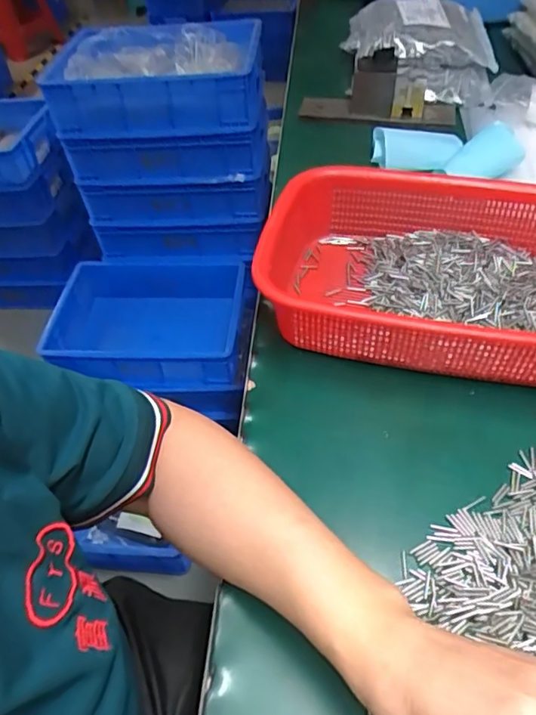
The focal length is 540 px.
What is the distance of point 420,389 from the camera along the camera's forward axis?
428 mm

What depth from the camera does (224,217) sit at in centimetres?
118.9

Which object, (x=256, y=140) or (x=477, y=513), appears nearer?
(x=477, y=513)

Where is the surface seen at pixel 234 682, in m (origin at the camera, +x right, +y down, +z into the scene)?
(-0.020, 0.189, 0.313)

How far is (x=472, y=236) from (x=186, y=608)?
45.5 centimetres

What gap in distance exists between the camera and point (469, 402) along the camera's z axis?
1.377ft

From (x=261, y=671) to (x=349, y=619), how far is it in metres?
0.10

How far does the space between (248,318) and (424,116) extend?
678 mm

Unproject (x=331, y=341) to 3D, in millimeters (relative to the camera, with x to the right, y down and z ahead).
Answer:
(52, -13, 442)

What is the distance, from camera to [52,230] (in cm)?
141.8

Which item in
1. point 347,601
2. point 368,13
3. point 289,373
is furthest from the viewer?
point 368,13

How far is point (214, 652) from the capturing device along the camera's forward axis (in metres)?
0.31

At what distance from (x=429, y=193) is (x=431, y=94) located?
0.35m

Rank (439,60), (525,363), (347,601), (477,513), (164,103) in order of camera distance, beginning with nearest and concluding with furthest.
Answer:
(347,601), (477,513), (525,363), (439,60), (164,103)

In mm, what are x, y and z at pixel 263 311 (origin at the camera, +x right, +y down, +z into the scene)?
(-4, -42, 480)

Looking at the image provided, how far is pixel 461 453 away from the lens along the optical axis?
38.9 centimetres

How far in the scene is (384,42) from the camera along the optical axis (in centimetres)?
75.9

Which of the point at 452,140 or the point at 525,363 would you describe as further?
the point at 452,140

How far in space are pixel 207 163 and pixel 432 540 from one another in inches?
36.92

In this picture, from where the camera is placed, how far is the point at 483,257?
19.78 inches

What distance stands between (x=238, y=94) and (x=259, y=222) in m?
0.27

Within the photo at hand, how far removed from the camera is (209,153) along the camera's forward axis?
1081 mm

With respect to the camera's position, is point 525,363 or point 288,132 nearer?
point 525,363
